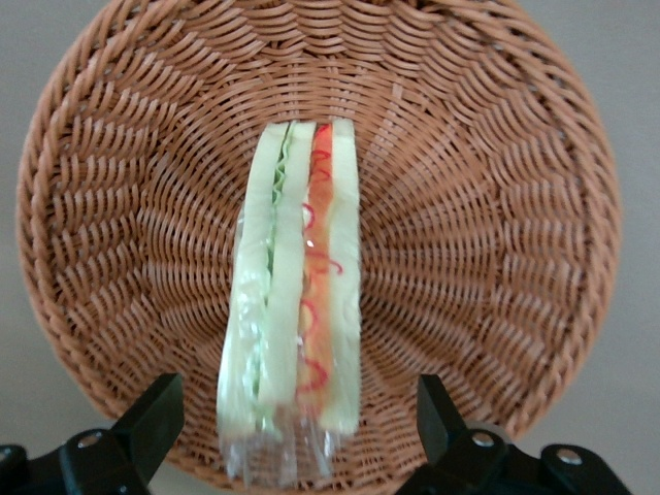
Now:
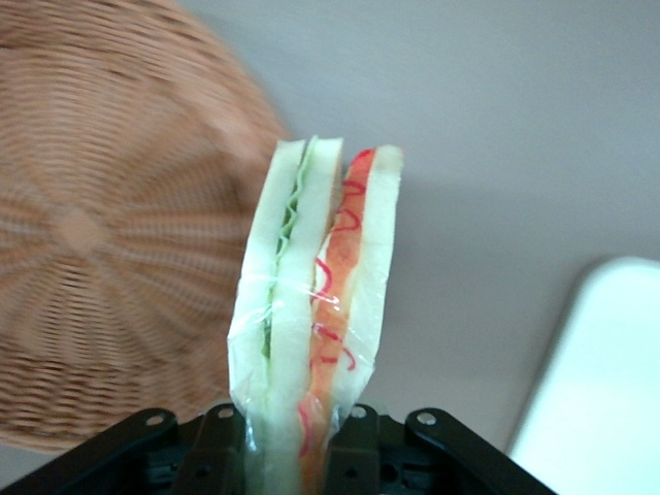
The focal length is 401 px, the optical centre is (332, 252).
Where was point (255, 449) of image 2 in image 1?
moved
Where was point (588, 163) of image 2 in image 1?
out of view
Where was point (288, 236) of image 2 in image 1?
moved
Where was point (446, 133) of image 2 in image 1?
out of view
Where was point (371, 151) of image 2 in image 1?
moved
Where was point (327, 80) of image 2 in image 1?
[636, 165]
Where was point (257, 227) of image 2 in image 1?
moved
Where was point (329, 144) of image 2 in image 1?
moved
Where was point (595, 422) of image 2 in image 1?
out of view
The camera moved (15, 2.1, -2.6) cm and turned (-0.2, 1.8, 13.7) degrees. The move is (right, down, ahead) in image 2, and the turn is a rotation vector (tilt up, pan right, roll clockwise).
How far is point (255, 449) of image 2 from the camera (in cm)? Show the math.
Same point in image 1: it moved, so can't triangulate
Depth ≈ 10.7 cm
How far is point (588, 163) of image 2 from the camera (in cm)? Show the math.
Same point in image 1: out of view, so can't triangulate
Depth ≈ 27.7 cm
